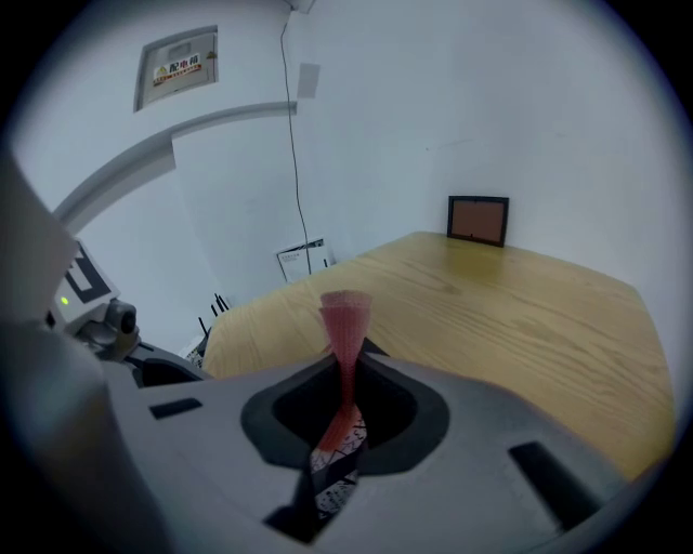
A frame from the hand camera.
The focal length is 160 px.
What's the as-the-crow-flies distance from the point at (368, 231) to the cloth at (344, 316), in millimetres? Return JSON.

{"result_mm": 639}

Tell me: the point at (248, 248) or the cloth at (344, 316), which is nearer the camera? Return JSON.

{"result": "cloth at (344, 316)"}

Quick one: the point at (428, 147) or the point at (222, 314), which is farther out from the camera? Return JSON.

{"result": "point at (428, 147)"}

Which object has the greater depth, the point at (368, 231) or the point at (256, 319)? Return JSON.

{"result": "point at (368, 231)"}

Can you see whether the point at (293, 209) or the point at (486, 241) is farther from the camera? Return JSON.

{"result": "point at (293, 209)"}

